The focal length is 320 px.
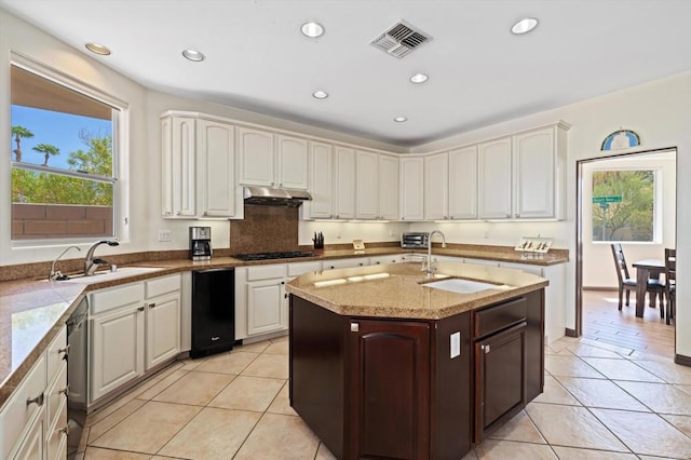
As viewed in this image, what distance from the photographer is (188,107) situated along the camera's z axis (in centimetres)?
362

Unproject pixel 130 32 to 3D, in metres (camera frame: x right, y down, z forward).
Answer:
(-1.60, -1.46, 2.39)

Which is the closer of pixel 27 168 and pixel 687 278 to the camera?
pixel 27 168

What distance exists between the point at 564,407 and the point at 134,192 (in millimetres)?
4157

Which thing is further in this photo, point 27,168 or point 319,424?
point 27,168

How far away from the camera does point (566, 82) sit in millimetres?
3184

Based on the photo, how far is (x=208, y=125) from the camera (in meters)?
3.46

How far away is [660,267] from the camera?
4160 mm

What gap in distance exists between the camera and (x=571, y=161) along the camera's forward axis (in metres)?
3.77

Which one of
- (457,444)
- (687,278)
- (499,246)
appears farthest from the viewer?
(499,246)

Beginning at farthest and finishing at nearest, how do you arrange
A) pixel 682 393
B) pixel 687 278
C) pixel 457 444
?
pixel 687 278
pixel 682 393
pixel 457 444

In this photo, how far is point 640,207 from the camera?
238 inches

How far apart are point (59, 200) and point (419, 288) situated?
9.62 feet

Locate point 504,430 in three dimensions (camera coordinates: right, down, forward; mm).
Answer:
(1023, 1286, 2068)

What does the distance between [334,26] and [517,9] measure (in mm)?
1217

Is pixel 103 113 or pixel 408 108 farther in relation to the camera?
pixel 408 108

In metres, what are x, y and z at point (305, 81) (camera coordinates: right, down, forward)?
(-0.40, -1.47, 3.19)

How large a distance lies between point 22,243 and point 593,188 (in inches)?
326

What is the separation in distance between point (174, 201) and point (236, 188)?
0.66 meters

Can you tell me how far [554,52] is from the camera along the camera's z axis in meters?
2.60

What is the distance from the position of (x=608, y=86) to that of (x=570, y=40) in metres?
1.33

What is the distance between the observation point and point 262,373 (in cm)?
290

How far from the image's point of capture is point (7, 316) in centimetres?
140
